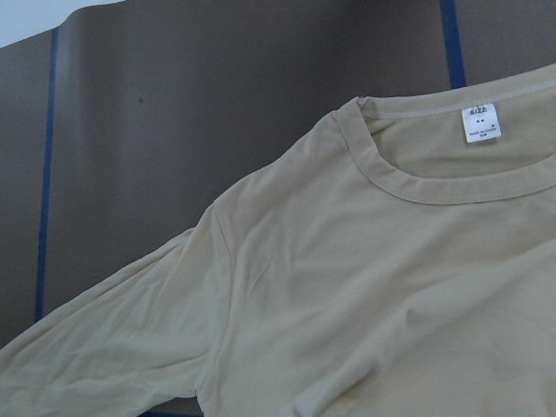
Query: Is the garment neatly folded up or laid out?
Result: It is laid out with some wrinkles, not neatly folded up.
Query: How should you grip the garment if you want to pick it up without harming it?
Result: Gently pinch a fold of fabric.
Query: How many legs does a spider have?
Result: A spider has eight legs.
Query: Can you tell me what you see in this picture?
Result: A pale beige long-sleeved top with a round neckline lies on a dark grey-brown surface marked with blue lines.
Query: Quick sanity check: the surface at (420, 368) more than 70 centimetres out from the camera? Reply YES or NO.
Result: NO
Query: Let me know whether the white neck label seen at (478, 123) is farther from the camera than 10 centimetres. Reply YES or NO.
Result: YES
Query: Does the surface at (425, 133) lie beyond 60 centimetres of the camera? Reply YES or NO.
Result: NO
Query: I'd like the distance from the camera to the surface at (105, 179). Round it.
Result: approx. 42 centimetres
